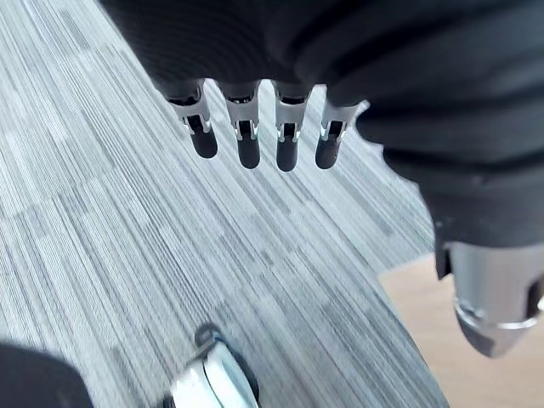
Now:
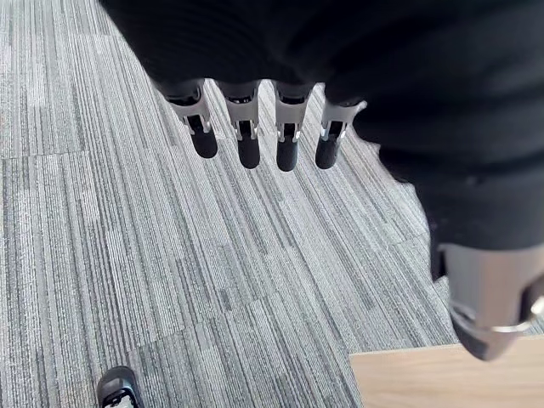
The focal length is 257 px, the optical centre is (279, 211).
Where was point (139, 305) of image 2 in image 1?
[204, 278]
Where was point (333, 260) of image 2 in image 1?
[349, 203]
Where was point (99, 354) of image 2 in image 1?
[188, 319]
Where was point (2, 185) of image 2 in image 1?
[67, 215]
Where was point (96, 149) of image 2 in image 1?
[124, 162]
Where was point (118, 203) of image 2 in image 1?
[159, 203]
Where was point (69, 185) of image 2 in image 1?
[116, 200]
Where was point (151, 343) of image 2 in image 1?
[222, 302]
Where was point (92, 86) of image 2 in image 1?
[97, 105]
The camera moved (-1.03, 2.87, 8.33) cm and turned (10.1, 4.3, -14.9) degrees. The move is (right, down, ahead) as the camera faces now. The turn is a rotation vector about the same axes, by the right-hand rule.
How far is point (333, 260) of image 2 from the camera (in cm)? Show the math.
Same point in image 1: (349, 203)
Lens distortion: small
With the camera's turn undone = (349, 203) rotated by (-10.1, -4.3, 14.9) degrees = (324, 264)
Parallax in x = 324 − 333 = -9 px, too small to triangulate
Depth ≈ 68.8 cm
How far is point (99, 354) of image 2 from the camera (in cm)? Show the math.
Same point in image 1: (188, 319)
Lens distortion: small
With the camera's turn undone = (188, 319) rotated by (-10.1, -4.3, 14.9) degrees = (122, 347)
Parallax in x = 122 − 99 = 23 px
Pixels from centre = 122 − 279 = -157 px
Depth = (focal length × move right − pixels from centre × move ahead) ÷ parallax = (257 × (-1.03) − (-157) × 8.33) ÷ 23 = (-264.71 − (-1307.81)) ÷ 23 = 1043.1 ÷ 23 = 45.4 cm
